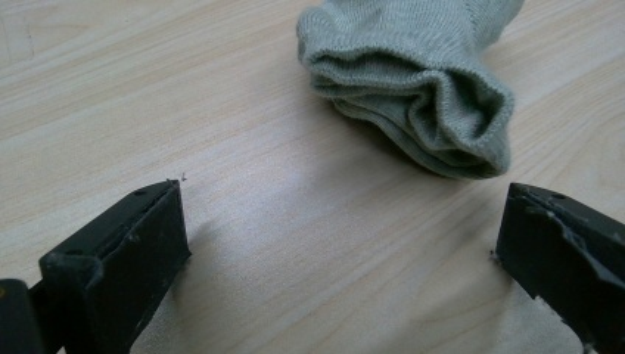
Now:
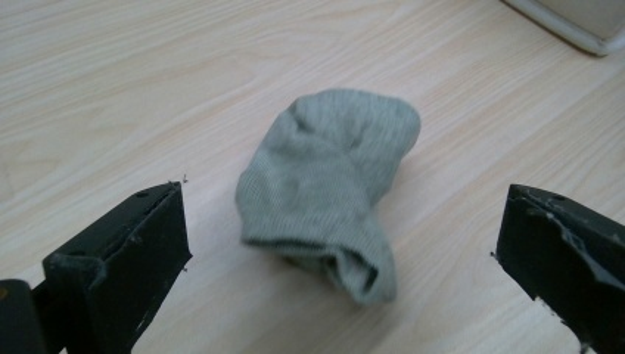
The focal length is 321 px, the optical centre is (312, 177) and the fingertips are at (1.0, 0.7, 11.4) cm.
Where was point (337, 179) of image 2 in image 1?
[436, 1]
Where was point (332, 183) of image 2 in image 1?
[429, 4]
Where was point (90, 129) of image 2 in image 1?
out of view
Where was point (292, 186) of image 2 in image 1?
[372, 13]
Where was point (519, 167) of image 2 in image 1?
out of view
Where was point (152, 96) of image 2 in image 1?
out of view
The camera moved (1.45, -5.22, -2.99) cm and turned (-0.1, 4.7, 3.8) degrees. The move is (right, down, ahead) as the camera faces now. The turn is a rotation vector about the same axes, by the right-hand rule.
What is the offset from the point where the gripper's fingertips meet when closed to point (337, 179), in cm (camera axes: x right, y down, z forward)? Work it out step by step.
In image 1: (436, 1)
Lens distortion: small
Without the rotation = (436, 1) rotated by (0.1, -4.7, -3.8) degrees = (395, -2)
Parallax in y = -2 - 179 = -181 px
Pixels from centre = -2 - 177 = -179 px
Depth = (focal length * move down - pixels from centre * move ahead) / parallax = (321 * (-5.22) - (-179) * (-2.99)) / (-181) = (-1675.62 - 535.21) / (-181) = -2210.83 / (-181) = 12.2 cm
Right of the camera = (x - centre x) * depth / focal length = (337 - 312) * 12.2 / 321 = 1.0 cm
Down from the camera = (y - centre y) * depth / focal length = (179 - 177) * 12.2 / 321 = 0.1 cm
From the fingertips = (right, down, depth) - fingertips = (1.0, 0.1, 12.2) - (1.0, 0.7, 11.4) = (0.0, -0.6, 0.8) cm
Between the fingers? maybe
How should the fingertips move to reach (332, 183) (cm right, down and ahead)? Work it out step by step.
In image 1: (429, 4)
Lens distortion: small
Without the rotation = (429, 4) rotated by (0.1, -4.7, -3.8) degrees = (389, 1)
Parallax in y = 1 - 183 = -182 px
Pixels from centre = 1 - 177 = -176 px
Depth = (focal length * move down - pixels from centre * move ahead) / parallax = (321 * (-5.22) - (-176) * (-2.99)) / (-182) = (-1675.62 - 526.24) / (-182) = -2201.86 / (-182) = 12.1 cm
Right of the camera = (x - centre x) * depth / focal length = (332 - 312) * 12.1 / 321 = 0.8 cm
Down from the camera = (y - centre y) * depth / focal length = (183 - 177) * 12.1 / 321 = 0.2 cm
From the fingertips = (right, down, depth) - fingertips = (0.8, 0.2, 12.1) - (1.0, 0.7, 11.4) = (-0.2, -0.5, 0.7) cm
Between the fingers? maybe
